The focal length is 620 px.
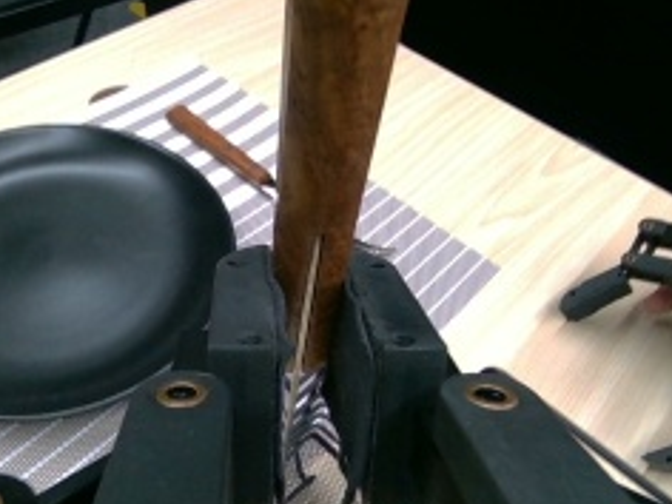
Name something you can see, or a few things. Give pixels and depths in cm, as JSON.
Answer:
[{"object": "brown handle", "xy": [345, 101], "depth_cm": 7.1}]

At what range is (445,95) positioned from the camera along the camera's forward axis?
20.95 inches

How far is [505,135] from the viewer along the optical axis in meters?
0.508

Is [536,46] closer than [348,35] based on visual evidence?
No

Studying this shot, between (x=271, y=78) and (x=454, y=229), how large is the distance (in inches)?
7.82

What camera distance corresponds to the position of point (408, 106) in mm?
512

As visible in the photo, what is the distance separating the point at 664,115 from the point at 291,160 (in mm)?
667

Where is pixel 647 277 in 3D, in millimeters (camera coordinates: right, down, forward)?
(172, 15, 371)

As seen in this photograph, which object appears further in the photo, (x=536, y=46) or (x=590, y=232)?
(x=536, y=46)

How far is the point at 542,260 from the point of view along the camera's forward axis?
16.78 inches

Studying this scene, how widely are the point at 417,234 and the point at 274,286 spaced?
1.094ft

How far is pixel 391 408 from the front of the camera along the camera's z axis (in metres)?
0.081

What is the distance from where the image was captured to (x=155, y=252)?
359mm

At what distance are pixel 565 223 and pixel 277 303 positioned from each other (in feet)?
1.317

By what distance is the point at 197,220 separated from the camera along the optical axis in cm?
36.8

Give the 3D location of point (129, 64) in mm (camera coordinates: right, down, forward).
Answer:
(-169, -154, 490)

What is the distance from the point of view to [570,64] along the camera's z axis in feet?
2.213

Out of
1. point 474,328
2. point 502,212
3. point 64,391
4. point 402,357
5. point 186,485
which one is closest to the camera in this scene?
point 186,485
